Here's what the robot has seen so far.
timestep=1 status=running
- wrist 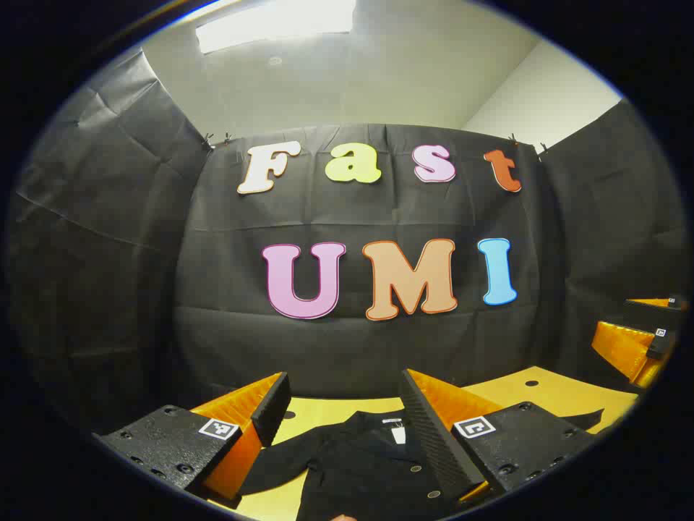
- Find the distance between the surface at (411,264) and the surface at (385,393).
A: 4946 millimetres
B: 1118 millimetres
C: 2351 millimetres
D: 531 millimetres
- D
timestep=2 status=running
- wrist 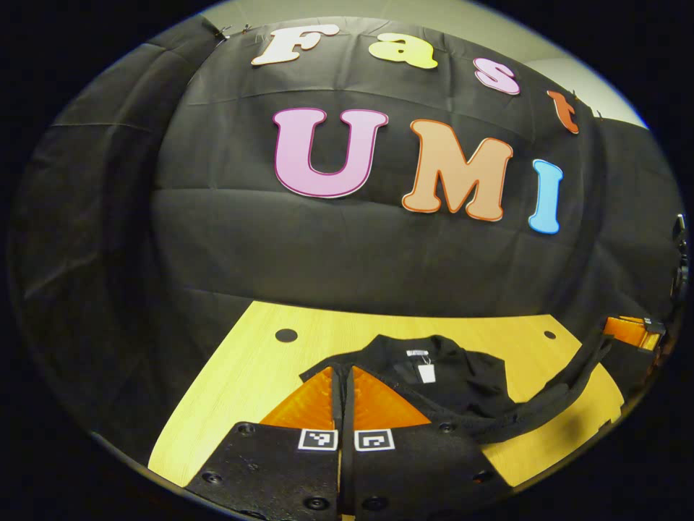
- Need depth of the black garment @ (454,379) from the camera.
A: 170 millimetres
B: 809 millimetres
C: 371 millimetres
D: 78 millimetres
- C
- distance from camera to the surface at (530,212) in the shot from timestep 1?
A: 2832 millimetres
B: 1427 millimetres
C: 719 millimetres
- C
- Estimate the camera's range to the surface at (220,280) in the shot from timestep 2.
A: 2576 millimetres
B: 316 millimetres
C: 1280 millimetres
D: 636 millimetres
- D
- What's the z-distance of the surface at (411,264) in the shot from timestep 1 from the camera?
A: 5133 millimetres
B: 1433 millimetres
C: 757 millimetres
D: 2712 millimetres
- C
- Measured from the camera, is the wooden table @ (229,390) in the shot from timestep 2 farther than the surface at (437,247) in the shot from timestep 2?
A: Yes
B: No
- B
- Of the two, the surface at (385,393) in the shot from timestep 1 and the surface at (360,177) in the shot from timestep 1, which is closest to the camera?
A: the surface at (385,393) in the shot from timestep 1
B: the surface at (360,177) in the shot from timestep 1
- A
